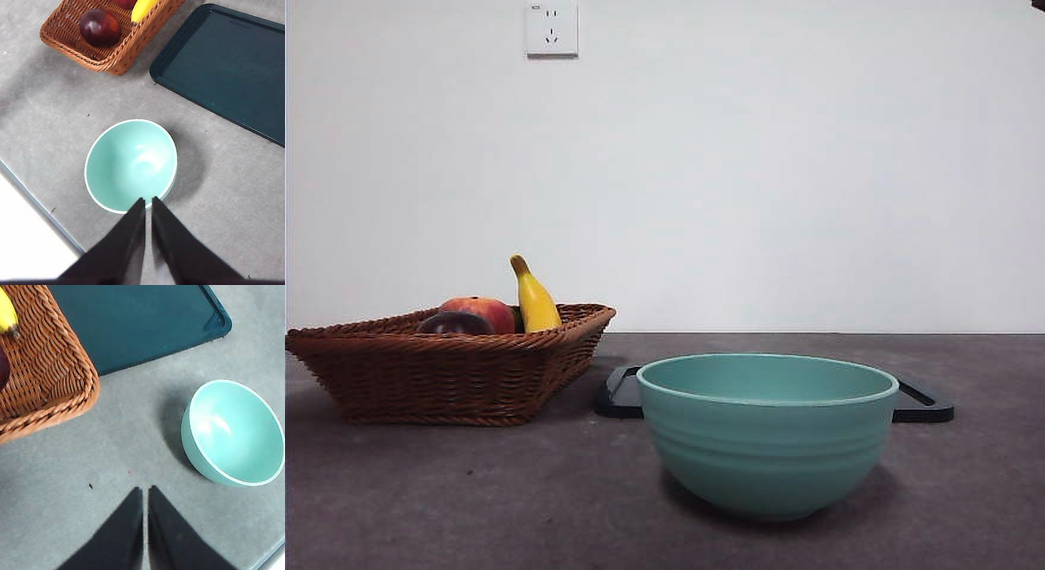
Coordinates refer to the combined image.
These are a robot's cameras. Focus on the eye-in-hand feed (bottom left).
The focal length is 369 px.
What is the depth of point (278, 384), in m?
0.534
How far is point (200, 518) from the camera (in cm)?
38.8
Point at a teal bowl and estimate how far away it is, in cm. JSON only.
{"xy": [235, 433], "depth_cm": 45.1}
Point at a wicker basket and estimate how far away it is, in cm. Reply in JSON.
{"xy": [55, 355], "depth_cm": 35.3}
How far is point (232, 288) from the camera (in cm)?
59.3
